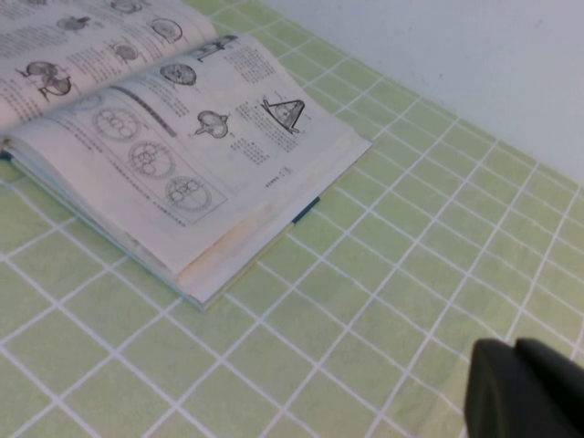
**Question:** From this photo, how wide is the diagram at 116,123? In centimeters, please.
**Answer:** Approximately 3.3 centimeters.

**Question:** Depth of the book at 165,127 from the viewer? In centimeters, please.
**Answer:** The camera is 43.1 centimeters from the book at 165,127.

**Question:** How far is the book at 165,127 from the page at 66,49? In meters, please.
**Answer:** 0.118 meters or so.

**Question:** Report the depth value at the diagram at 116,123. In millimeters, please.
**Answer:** Maybe 409 millimeters.

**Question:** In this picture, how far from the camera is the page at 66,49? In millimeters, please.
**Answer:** It's roughly 464 millimeters from the lens.

